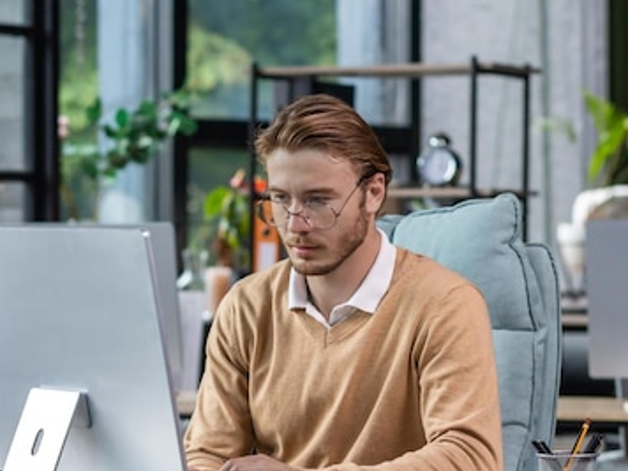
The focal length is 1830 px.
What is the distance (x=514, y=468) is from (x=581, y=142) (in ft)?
16.6

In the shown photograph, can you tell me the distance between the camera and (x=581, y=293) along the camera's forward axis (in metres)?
6.91

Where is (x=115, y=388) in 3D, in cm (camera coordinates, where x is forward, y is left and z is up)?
(208, 23, -17)

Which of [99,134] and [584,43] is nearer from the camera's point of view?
[99,134]

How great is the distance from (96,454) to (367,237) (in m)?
0.56

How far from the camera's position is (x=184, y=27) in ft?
22.0

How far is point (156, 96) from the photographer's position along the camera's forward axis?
6639 mm

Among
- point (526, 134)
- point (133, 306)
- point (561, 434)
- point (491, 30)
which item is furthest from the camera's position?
point (491, 30)

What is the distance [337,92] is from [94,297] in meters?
4.04

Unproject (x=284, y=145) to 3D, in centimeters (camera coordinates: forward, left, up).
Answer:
(242, 4, 12)

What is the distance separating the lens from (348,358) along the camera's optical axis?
8.18 ft

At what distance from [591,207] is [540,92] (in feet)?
3.74

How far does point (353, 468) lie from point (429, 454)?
10 centimetres

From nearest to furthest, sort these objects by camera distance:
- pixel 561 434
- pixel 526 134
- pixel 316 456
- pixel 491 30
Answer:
1. pixel 316 456
2. pixel 561 434
3. pixel 526 134
4. pixel 491 30

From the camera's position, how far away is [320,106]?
8.01ft

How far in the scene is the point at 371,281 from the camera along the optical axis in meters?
2.50

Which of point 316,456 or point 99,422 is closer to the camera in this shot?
point 99,422

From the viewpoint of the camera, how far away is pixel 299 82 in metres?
5.91

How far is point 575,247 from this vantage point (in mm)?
6830

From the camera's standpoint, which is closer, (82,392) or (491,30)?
(82,392)

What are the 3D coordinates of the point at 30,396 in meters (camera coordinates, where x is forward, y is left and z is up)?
(2.16, 0.34, -0.19)

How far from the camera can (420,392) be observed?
2.46 meters

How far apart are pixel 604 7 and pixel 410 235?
5023 mm
